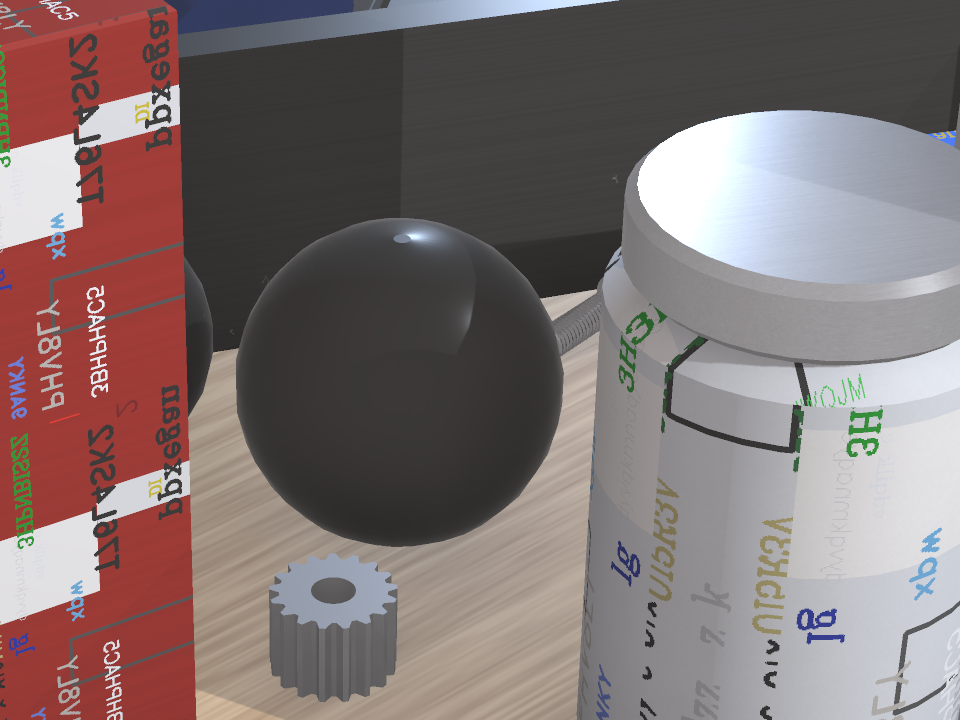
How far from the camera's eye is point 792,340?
1.505 feet

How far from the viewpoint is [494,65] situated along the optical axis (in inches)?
25.47

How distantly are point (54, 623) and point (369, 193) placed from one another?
0.650 feet

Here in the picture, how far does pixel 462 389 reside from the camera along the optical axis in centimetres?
55.6

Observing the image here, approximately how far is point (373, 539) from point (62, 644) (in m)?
0.11

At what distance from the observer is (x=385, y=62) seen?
0.64m

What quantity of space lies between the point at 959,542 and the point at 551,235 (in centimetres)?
20.7

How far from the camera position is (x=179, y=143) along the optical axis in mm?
447

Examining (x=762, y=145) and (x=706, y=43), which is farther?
(x=706, y=43)

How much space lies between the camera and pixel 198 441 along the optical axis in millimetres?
627

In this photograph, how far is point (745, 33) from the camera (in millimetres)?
667

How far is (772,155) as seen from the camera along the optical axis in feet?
1.61

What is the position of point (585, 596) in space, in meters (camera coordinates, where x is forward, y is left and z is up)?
(0.522, -0.019, -0.043)

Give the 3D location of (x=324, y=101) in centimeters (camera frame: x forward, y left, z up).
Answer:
(63.6, 3.4, 5.7)

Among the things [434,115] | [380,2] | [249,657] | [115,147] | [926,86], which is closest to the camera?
[115,147]

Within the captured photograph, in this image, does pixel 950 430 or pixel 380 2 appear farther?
pixel 380 2
